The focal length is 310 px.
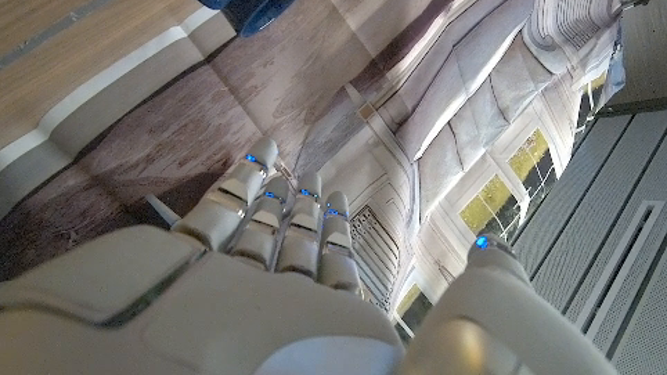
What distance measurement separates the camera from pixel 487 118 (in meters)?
0.801

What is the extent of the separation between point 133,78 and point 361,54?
363mm

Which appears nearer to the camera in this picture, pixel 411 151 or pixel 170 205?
pixel 170 205

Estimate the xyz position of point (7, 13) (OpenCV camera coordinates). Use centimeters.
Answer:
(-24.4, -12.0, 24.3)

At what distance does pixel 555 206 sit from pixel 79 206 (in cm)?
209.4

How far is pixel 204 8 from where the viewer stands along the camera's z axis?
0.491 m

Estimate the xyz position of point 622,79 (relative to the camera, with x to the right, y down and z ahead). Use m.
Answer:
(1.030, -0.354, 1.075)

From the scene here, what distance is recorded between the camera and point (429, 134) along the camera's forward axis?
64.6 centimetres

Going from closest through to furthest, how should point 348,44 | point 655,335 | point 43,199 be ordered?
point 43,199 < point 348,44 < point 655,335

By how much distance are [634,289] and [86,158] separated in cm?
181.5

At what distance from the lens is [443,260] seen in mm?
767

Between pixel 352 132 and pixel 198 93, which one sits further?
pixel 352 132

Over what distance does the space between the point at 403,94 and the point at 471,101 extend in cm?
28.5

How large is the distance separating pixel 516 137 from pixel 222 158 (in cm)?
77.2

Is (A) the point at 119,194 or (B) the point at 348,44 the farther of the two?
(B) the point at 348,44

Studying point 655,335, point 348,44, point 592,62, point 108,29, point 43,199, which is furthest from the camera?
point 655,335

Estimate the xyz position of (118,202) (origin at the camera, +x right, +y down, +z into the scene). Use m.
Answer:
(-0.314, 0.021, 0.460)

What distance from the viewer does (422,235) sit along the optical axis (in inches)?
29.95

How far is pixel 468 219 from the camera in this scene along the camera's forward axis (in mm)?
783

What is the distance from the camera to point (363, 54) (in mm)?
567

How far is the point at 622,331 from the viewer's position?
1142 mm

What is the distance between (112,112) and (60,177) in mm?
111

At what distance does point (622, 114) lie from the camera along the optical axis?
75.27 inches
